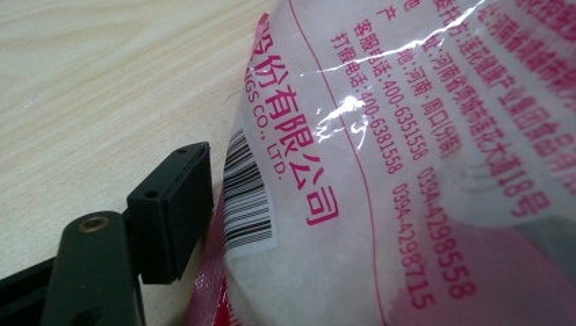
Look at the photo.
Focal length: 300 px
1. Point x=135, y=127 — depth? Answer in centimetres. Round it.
11 centimetres.
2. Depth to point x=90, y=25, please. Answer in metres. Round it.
0.13 metres.
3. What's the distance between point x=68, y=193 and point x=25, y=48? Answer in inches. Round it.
3 inches.
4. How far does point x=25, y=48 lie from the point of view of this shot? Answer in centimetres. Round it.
12 centimetres.
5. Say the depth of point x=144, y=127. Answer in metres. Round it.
0.11 metres.
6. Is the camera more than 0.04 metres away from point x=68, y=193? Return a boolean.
True
